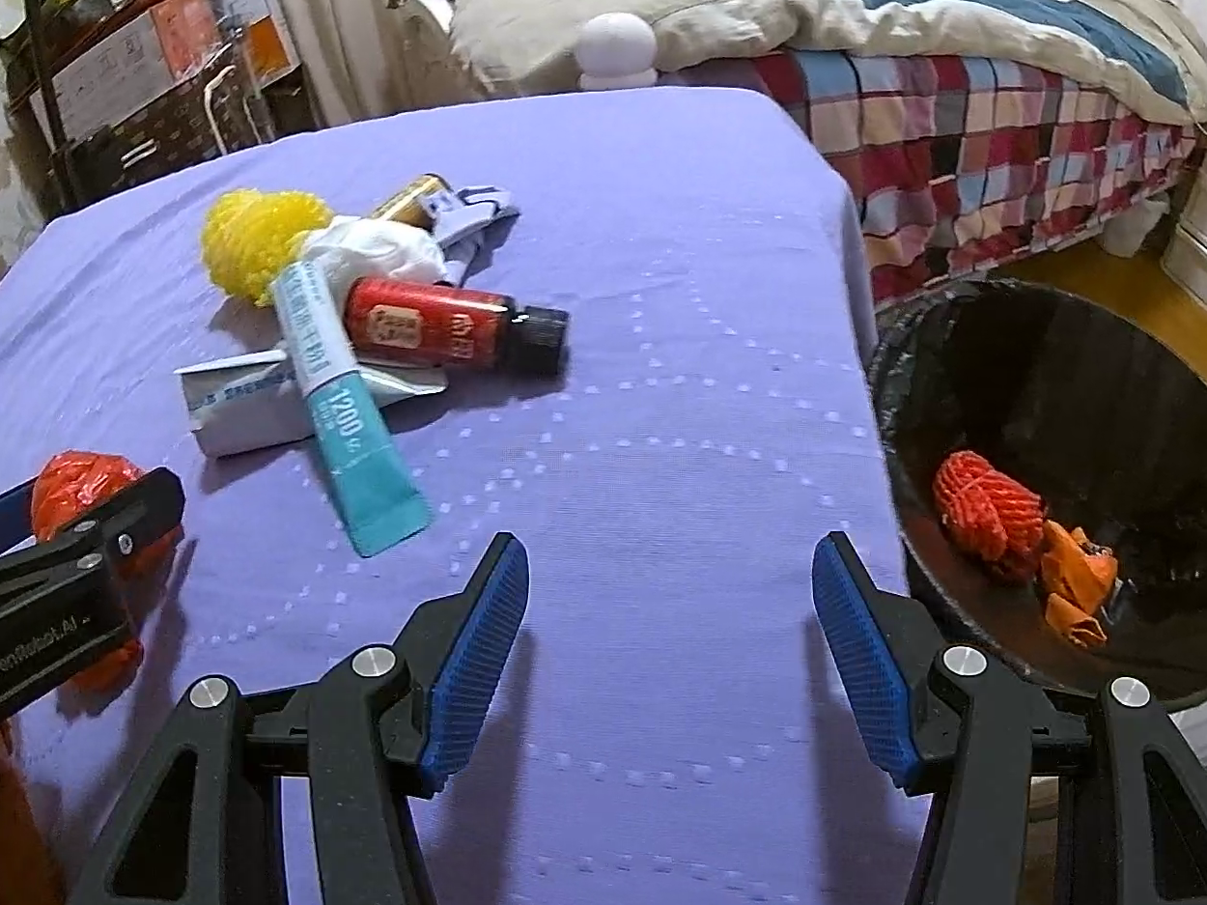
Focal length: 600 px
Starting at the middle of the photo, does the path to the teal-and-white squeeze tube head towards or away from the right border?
Away from.
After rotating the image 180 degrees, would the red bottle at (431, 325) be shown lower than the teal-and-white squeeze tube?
Yes.
